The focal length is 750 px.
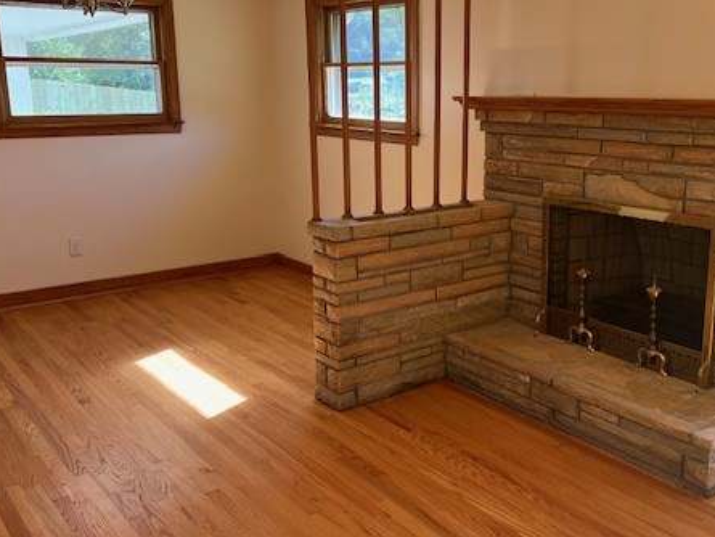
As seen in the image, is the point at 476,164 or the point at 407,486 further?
the point at 476,164

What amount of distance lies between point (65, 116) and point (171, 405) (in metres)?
2.50

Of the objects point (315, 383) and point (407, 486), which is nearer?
point (407, 486)

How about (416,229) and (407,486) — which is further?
(416,229)

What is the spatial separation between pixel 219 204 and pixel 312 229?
8.80ft

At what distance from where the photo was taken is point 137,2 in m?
5.11

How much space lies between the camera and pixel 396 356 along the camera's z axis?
3.45 m

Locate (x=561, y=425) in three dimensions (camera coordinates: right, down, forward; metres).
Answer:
(0.84, 0.64, 3.04)

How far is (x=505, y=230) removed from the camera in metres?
3.70

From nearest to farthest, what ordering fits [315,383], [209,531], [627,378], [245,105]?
[209,531] < [627,378] < [315,383] < [245,105]

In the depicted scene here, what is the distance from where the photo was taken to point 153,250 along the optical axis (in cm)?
554

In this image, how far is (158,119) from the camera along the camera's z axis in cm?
541

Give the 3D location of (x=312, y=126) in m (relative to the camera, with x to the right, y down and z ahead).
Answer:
(-0.19, -0.61, 3.27)

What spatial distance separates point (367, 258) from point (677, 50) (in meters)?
1.54

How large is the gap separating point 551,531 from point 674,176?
1.45 meters

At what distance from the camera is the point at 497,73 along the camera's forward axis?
383 centimetres

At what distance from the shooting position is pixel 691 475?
2543 mm

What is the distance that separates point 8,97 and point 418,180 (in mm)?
2614

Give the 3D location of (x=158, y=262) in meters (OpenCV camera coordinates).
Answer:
(-1.44, -0.04, 5.58)

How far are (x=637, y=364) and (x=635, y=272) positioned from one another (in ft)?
1.54

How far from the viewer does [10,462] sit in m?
3.00

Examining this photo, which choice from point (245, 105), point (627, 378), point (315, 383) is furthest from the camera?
point (245, 105)

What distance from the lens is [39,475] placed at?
2.89 meters
